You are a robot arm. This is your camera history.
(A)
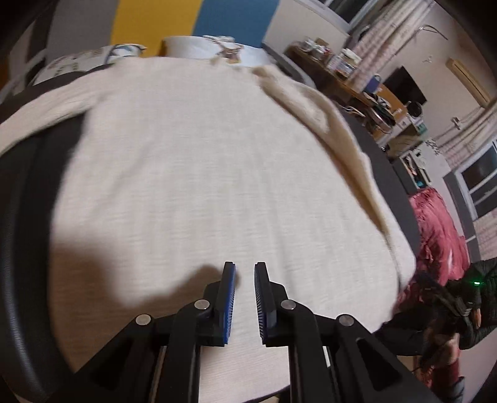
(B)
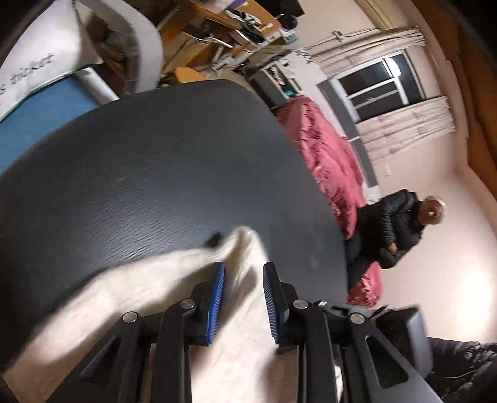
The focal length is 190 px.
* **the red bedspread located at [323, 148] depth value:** 94 centimeters
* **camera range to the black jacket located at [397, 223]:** 92 centimeters
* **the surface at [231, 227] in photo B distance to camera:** 17 centimeters
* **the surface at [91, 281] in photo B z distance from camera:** 7 centimeters
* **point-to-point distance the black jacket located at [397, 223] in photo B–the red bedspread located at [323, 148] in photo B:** 68 centimeters
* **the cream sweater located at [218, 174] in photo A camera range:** 17 centimeters
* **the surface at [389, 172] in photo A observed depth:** 43 centimeters
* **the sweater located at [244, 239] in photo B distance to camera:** 15 centimeters
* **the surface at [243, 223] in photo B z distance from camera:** 19 centimeters
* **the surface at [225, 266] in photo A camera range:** 11 centimeters
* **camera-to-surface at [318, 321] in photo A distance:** 7 centimeters
